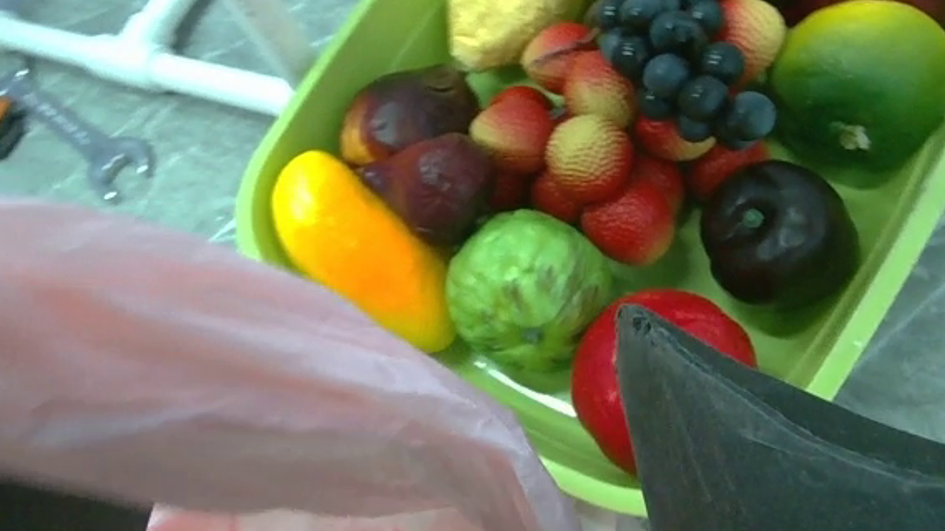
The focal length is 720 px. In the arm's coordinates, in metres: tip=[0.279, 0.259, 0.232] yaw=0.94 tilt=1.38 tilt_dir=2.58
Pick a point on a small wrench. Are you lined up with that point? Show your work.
Small wrench: at (112, 153)
Where the gripper would land if lowered vertically: (541, 456)
Error right in the picture ≈ -0.305 m
Error up in the picture ≈ 0.240 m
Picture right, in the arm's axes = (cos(yaw), sin(yaw)) = (cos(0.94), sin(0.94)) = (0.590, 0.808)
Picture up, in the arm's axes = (-sin(yaw), cos(yaw)) = (-0.808, 0.590)
Move = error right · picture right + error up · picture up = -0.305 · (0.590, 0.808) + 0.240 · (-0.808, 0.590) = (-0.374, -0.105) m
New position = tip + move = (0.279, 0.259) + (-0.374, -0.105) = (-0.095, 0.154) m
Length of the move = √((-0.374)² + (-0.105)²) = 0.388 m
Lined up (within 0.02 m)? 0.388 ≥ 0.02, so no
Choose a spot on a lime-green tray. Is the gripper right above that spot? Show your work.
Lime-green tray: at (904, 216)
Where the gripper would land if lowered vertically: (541, 456)
Error right in the picture ≈ 0.143 m
Error up in the picture ≈ 0.077 m
Picture right, in the arm's axes = (cos(yaw), sin(yaw)) = (cos(0.94), sin(0.94)) = (0.590, 0.808)
Picture up, in the arm's axes = (-sin(yaw), cos(yaw)) = (-0.808, 0.590)
Move = error right · picture right + error up · picture up = 0.143 · (0.590, 0.808) + 0.077 · (-0.808, 0.590) = (0.022, 0.161) m
New position = tip + move = (0.279, 0.259) + (0.022, 0.161) = (0.301, 0.420) m
Length of the move = √(0.022² + 0.161²) = 0.162 m
Lined up (within 0.02 m)? 0.162 ≥ 0.02, so no
